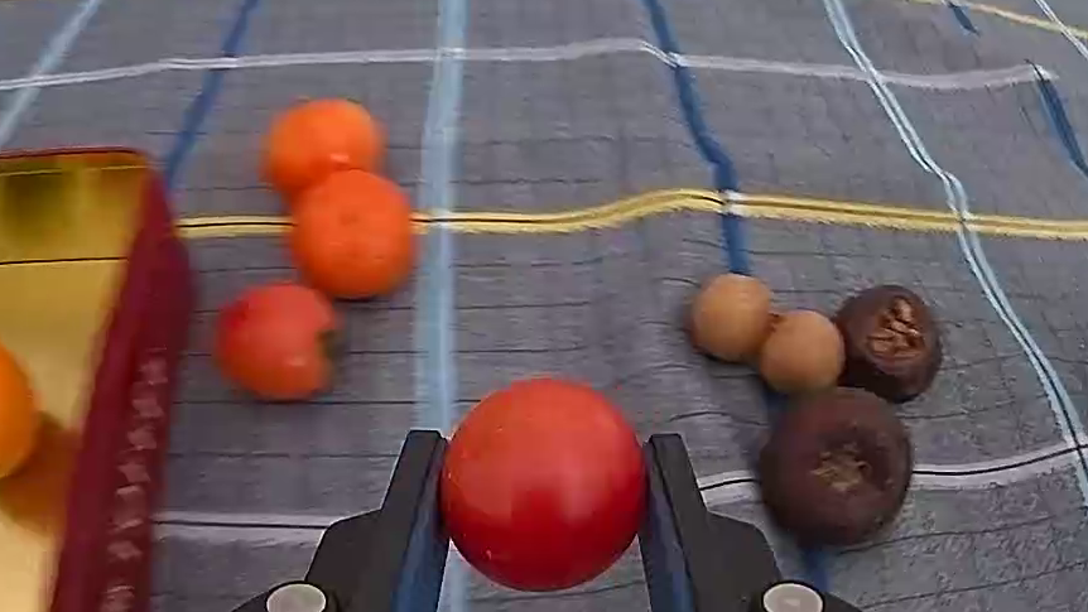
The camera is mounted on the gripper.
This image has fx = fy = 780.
If this photo were rotated a full 360 degrees, would the orange @ (351, 223) end up to the right or left of the red tomato @ (540, 480)? Answer: left
Imagine walking toward the camera from a point far beyond both objects along its line of sight. Which would you reach first, the orange @ (351, 223) or the red tomato @ (540, 480)? Answer: the orange
Turn this picture upside down. Is the red tomato @ (540, 480) then on the left or right of the orange @ (351, 223)? Answer: left
Suppose the wrist-camera picture is spun 180 degrees. Of the red tomato @ (540, 480) or the orange @ (351, 223), which ends up closer to the image's bottom? Answer: the orange
With only the camera's flash as light, would the orange @ (351, 223) receive more flash light than the red tomato @ (540, 480)? Answer: no
